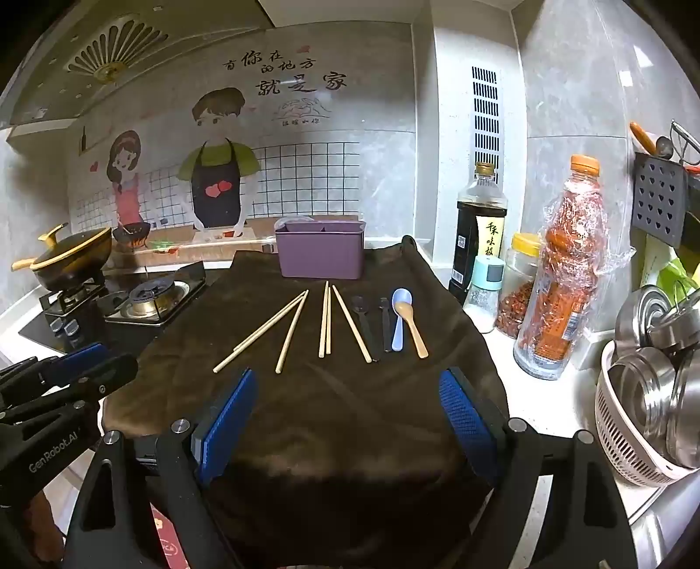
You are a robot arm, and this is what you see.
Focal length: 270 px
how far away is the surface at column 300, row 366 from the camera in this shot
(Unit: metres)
0.332 metres, roughly.

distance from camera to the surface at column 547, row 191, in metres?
Approximately 0.367 metres.

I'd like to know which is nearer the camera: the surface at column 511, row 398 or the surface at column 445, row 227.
The surface at column 511, row 398 is nearer the lens.

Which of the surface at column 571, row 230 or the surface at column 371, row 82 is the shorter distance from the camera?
The surface at column 571, row 230, by the look of it.

